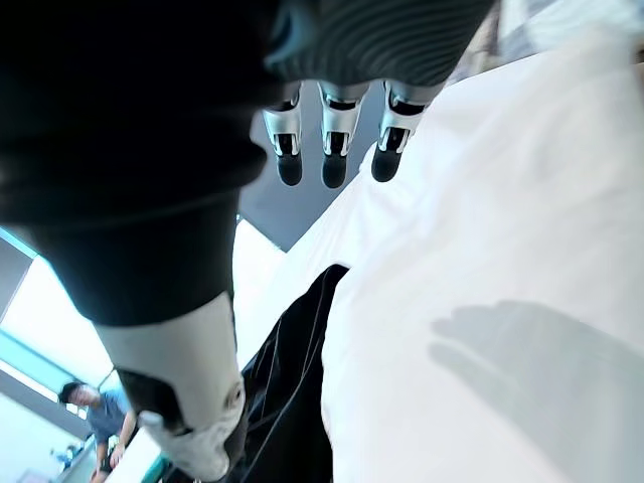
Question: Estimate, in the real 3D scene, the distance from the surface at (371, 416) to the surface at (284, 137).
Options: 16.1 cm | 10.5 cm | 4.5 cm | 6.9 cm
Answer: 16.1 cm

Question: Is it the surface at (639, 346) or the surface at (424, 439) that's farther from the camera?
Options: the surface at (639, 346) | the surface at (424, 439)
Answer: the surface at (424, 439)

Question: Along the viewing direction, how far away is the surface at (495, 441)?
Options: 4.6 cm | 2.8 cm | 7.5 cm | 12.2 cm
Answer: 12.2 cm

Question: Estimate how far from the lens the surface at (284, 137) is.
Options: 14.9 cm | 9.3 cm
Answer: 14.9 cm

